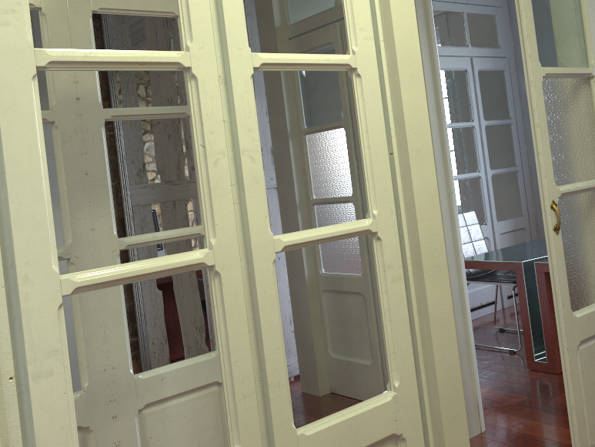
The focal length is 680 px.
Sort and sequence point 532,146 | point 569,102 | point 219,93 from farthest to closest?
point 532,146 → point 569,102 → point 219,93

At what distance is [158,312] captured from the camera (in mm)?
4035

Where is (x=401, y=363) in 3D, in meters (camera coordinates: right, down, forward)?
(0.28, 0.37, 1.85)

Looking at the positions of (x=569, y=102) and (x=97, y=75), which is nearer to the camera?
(x=97, y=75)

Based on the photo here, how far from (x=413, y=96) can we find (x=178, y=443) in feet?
4.69

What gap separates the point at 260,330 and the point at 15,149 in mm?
666

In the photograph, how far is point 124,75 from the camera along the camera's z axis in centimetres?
391

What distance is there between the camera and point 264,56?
160 centimetres

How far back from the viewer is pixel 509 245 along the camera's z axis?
604 centimetres

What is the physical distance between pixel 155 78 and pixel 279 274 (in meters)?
1.51

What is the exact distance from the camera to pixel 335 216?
402 centimetres

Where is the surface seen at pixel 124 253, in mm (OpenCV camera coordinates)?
(-987, 167, 3896)

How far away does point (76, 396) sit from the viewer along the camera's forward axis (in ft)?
7.16

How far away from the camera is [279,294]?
4580mm

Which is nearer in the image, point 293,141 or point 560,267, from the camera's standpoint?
point 560,267

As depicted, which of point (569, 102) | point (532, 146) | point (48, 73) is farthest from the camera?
point (532, 146)

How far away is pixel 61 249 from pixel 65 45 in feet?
2.15

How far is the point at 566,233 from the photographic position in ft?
8.12

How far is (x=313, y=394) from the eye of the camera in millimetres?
4265

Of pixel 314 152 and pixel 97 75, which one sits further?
pixel 314 152

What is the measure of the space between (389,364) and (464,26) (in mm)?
4591

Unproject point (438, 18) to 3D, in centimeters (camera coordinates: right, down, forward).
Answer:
(143, -206, 676)

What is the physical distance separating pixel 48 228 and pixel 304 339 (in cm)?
310
